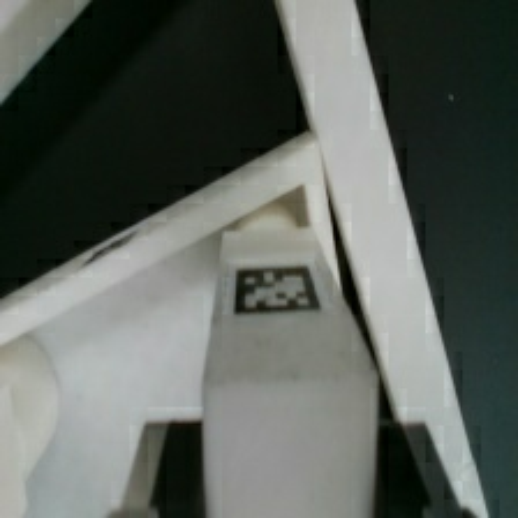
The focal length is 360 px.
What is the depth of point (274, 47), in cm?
14.1
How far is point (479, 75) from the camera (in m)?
0.140
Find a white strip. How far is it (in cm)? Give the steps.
Pixel: (327, 45)
Edge pixels: (353, 266), (418, 249)
Size in the image = √((418 − 353)² + (266 − 249)²) = 67 px
Real size ≈ 2.1 cm
Depth = focal length × real size ÷ size in the image = 360 × 2.1 ÷ 67 = 11.3 cm
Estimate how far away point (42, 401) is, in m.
0.160
